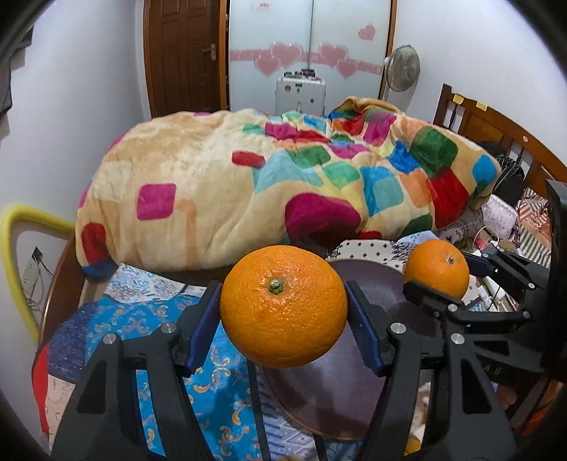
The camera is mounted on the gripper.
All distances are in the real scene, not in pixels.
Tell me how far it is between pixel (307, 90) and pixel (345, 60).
Around 65.0 cm
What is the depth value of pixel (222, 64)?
Around 132.3 cm
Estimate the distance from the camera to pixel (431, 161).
Around 52.9 cm
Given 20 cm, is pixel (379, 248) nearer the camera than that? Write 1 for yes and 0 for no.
0
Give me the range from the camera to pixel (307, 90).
Around 132.3 cm
